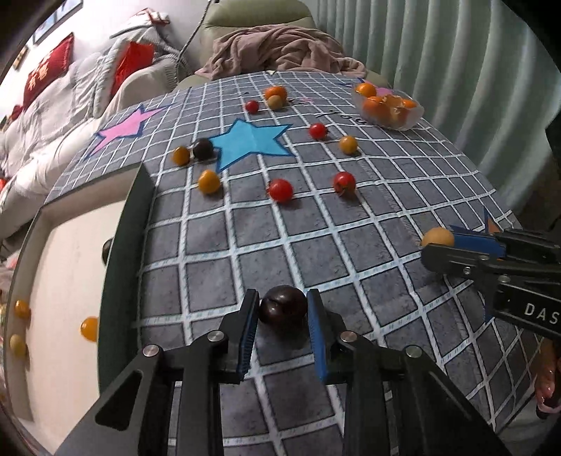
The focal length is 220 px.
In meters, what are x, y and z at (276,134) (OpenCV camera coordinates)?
(-0.008, -0.135, 0.254)

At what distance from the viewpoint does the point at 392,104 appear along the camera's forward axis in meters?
0.25

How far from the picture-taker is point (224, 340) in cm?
7.5

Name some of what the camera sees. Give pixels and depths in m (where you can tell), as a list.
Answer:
- green-walled tray (119, 253): 0.124 m
- pink blanket (281, 46)
- dark purple fruit (283, 309): 0.108 m

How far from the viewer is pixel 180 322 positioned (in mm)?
124

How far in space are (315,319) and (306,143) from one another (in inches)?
8.34

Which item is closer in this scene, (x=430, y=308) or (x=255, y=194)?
(x=430, y=308)

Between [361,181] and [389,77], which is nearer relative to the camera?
[361,181]

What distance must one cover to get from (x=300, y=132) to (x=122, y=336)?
285 mm

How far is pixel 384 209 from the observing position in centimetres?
18.0

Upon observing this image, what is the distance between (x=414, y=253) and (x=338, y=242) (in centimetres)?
6.7

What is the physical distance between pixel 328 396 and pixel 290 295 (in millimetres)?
66

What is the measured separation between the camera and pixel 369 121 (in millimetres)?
286

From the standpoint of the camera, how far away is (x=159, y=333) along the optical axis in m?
0.12

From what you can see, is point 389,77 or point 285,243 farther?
point 389,77

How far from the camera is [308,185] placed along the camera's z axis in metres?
0.20

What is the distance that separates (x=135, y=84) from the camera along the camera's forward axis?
0.54 meters

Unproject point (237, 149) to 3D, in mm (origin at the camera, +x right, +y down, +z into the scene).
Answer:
(-53, -106, 233)
